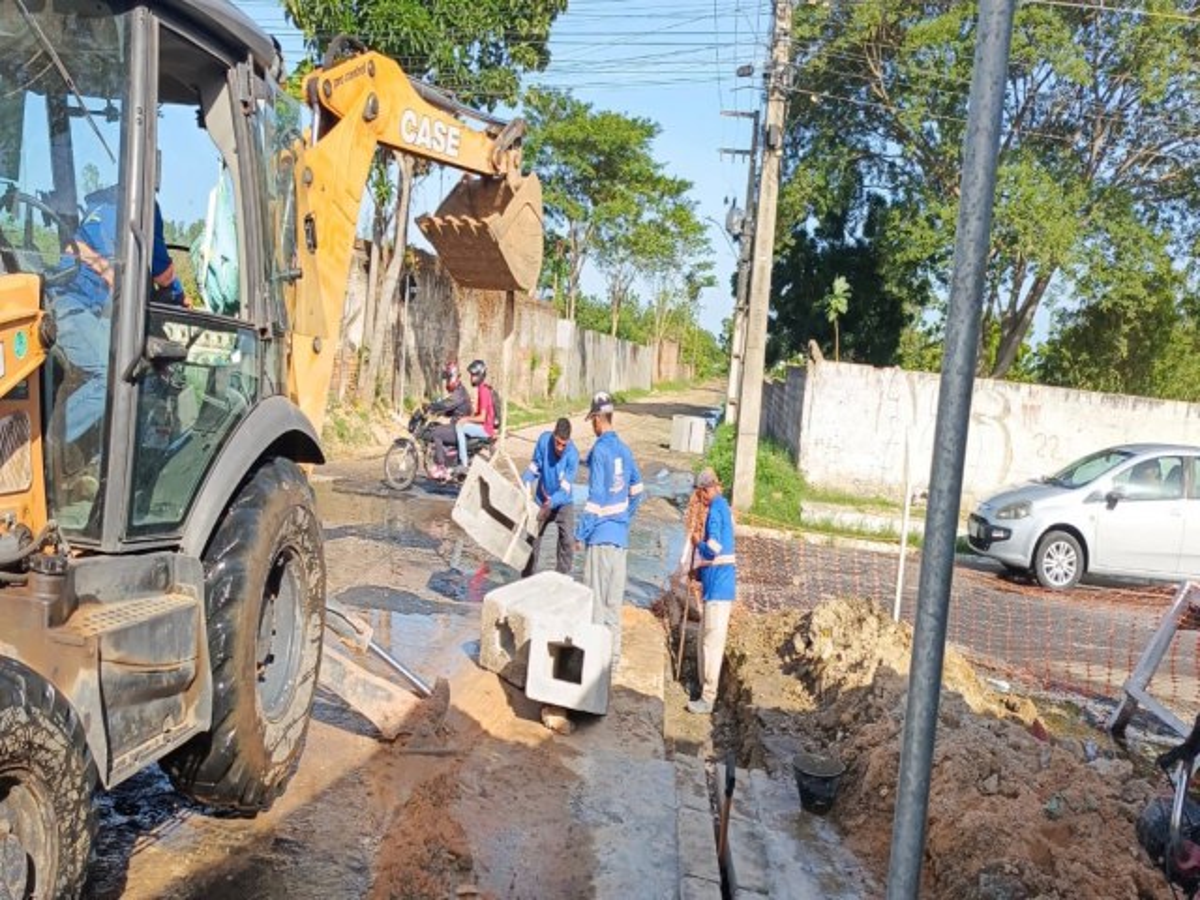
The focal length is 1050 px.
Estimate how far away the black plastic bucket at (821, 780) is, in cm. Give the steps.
Edge pixels: (817, 754), (817, 814)
Real size ~ 32.0 cm
Apparent size = 814 - 754 = 60 px
Depth = focal length * real size / apparent size = 1050 * 32.0 / 60 = 560.0 cm
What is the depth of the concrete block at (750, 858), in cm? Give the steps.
Edge pixels: (743, 817), (749, 899)
Real size ~ 37.1 cm
Apparent size = sqrt((749 - 743)**2 + (899 - 817)**2) = 82 px
Depth = focal length * real size / apparent size = 1050 * 37.1 / 82 = 475.1 cm
